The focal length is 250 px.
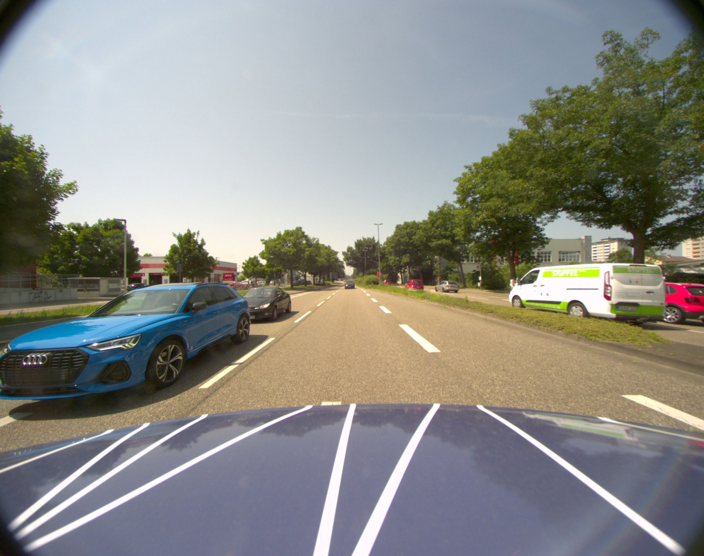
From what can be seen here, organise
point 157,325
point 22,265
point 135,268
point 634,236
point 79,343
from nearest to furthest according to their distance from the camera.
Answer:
point 79,343
point 157,325
point 22,265
point 634,236
point 135,268

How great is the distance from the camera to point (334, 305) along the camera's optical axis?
54.4 ft

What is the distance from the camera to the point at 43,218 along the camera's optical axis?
1000cm

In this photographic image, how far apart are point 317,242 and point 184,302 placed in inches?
1553

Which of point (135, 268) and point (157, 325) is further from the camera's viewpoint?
point (135, 268)

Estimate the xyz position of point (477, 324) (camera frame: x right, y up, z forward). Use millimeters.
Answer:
(4288, -1501, 8552)

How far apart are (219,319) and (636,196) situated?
21152 millimetres

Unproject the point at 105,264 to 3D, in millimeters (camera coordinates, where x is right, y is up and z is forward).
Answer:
(-27420, 1861, 27366)

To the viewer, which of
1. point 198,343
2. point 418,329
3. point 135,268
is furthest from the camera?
point 135,268

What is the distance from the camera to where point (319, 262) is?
175 feet

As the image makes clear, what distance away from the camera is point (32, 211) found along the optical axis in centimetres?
925

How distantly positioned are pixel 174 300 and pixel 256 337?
3.31 m

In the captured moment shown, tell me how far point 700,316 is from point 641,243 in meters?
13.5

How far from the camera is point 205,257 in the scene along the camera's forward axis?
110 feet

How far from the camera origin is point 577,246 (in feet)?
225

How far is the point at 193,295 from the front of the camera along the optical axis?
4.93 m

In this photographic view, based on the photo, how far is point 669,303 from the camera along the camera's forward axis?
6056mm

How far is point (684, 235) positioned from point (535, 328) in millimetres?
16793

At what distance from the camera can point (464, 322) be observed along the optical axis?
29.5ft

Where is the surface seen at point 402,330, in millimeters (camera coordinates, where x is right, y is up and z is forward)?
(1579, -1589, 7965)

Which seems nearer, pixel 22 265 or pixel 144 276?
pixel 22 265

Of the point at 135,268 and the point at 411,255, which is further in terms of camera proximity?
the point at 411,255

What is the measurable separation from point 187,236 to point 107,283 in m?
12.1
